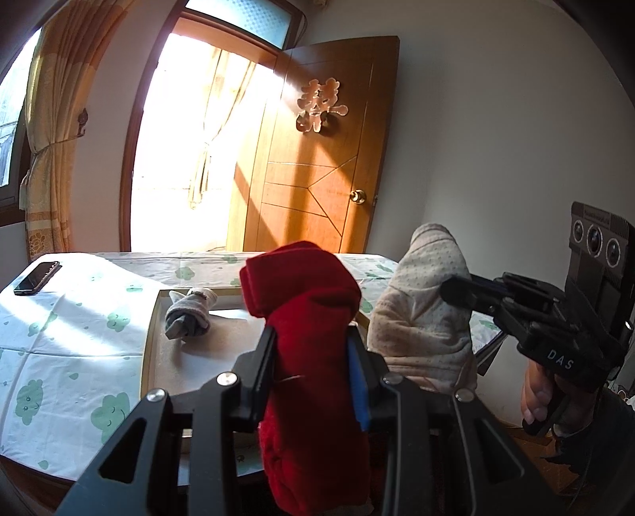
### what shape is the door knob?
The door knob is round.

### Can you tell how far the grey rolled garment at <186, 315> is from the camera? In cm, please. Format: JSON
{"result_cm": 24.0}

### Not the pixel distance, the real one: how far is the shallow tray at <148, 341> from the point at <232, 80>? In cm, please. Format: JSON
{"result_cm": 292.5}

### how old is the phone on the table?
Can't tell from the photo.

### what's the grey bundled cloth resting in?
It's resting in the shallow tray on the table.

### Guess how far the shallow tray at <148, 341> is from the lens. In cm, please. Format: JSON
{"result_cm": 20.4}

